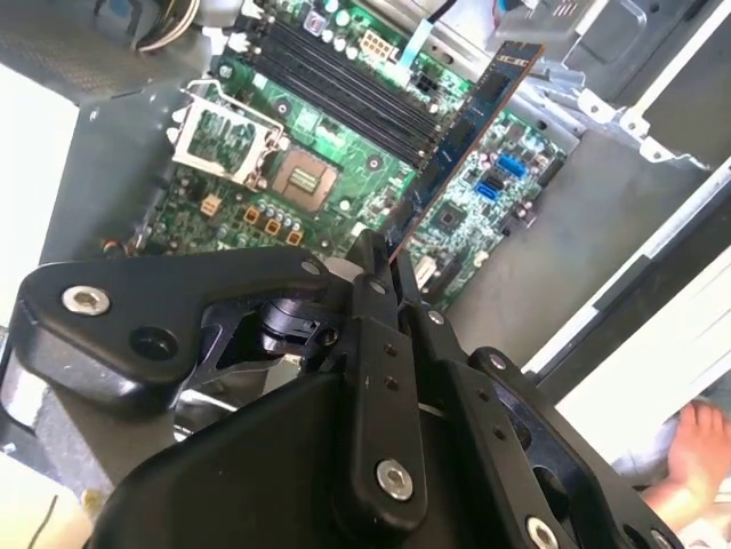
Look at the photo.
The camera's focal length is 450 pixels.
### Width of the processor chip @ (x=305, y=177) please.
3.9 cm

